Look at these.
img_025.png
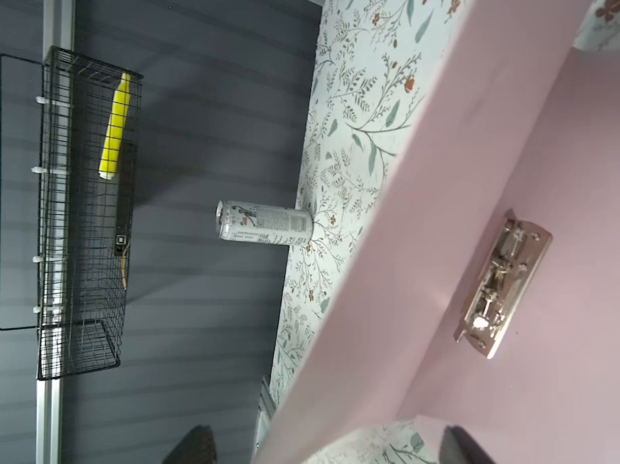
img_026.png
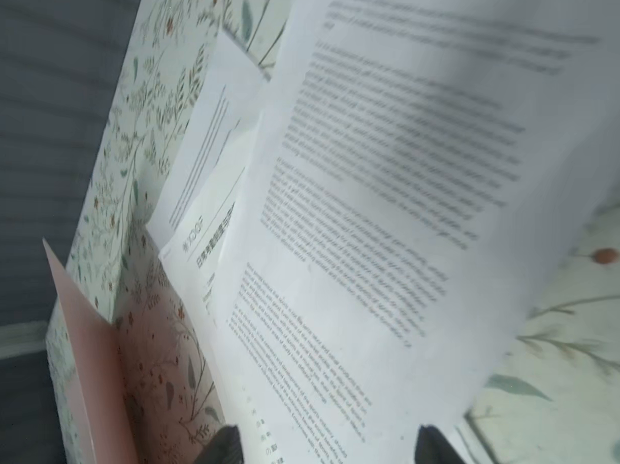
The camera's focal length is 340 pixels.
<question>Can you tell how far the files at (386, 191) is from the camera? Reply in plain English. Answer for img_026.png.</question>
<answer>0.186 meters, roughly.</answer>
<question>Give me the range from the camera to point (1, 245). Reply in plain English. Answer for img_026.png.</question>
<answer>The camera is 0.641 meters from point (1, 245).</answer>
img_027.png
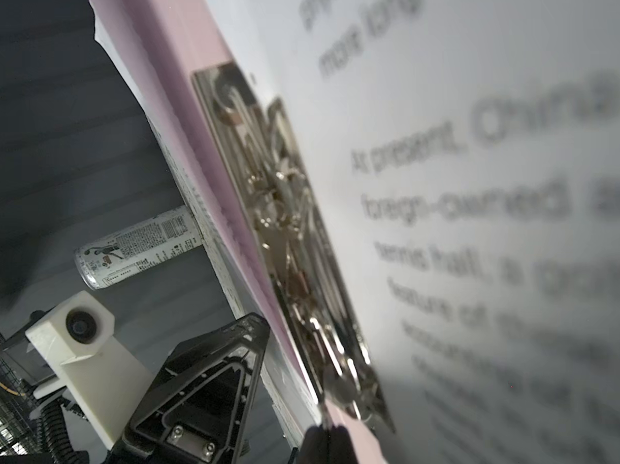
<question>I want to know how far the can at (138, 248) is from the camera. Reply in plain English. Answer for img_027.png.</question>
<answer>The camera is 0.446 meters from the can at (138, 248).</answer>
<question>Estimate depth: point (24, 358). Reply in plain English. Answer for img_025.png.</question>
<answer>0.566 meters or so.</answer>
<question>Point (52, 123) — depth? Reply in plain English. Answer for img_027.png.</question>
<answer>Maybe 0.514 meters.</answer>
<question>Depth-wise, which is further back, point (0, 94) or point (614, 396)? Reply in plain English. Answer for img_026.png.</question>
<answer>The farther one is point (0, 94).</answer>
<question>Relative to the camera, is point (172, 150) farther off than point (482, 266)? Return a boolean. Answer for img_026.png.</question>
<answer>true</answer>
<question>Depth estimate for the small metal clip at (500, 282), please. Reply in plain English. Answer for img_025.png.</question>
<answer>Around 0.236 meters.</answer>
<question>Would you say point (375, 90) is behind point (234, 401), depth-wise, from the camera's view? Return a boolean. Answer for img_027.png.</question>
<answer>false</answer>
